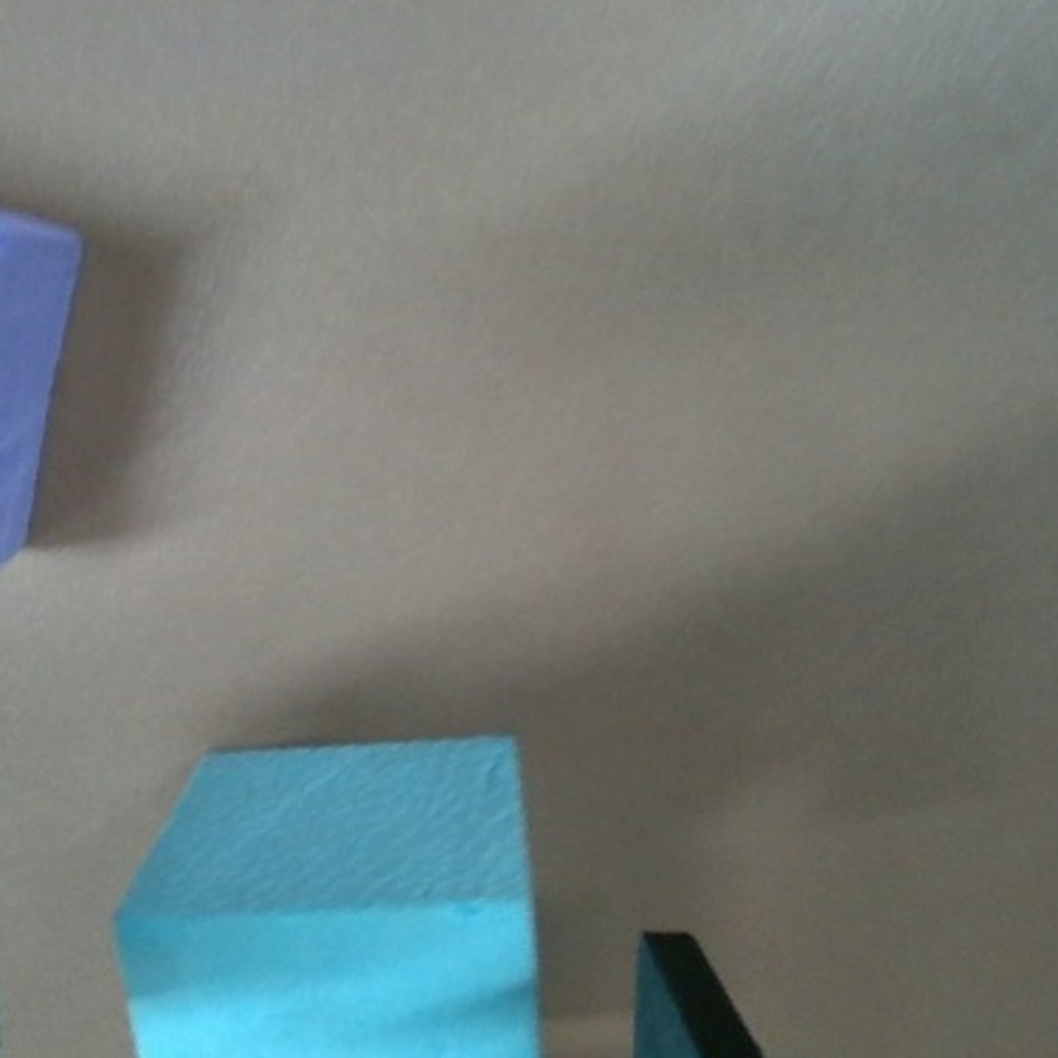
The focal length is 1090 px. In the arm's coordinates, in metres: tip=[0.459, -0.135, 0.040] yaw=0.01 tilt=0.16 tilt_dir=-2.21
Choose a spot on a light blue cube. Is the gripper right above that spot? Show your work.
Light blue cube: pixel (336, 986)
Where the gripper would land: (317, 987)
Offset right in the image ≈ 0.005 m
Offset up in the image ≈ 0.008 m
Image right, in the arm's axes = (cos(yaw), sin(yaw)) = (cos(0.01), sin(0.01)) = (1.000, 0.010)
Image up, in the arm's axes = (-sin(yaw), cos(yaw)) = (-0.010, 1.000)
Move = offset right × image right + offset up × image up = 0.005 × (1.000, 0.010) + 0.008 × (-0.010, 1.000) = (0.005, 0.008) m
Target = tip + move = (0.459, -0.135) + (0.005, 0.008) = (0.464, -0.127) m
Distance to move = √(0.005² + 0.008²) = 0.009 m
Lined up (within 0.02 m)? 0.009 < 0.02, so yes
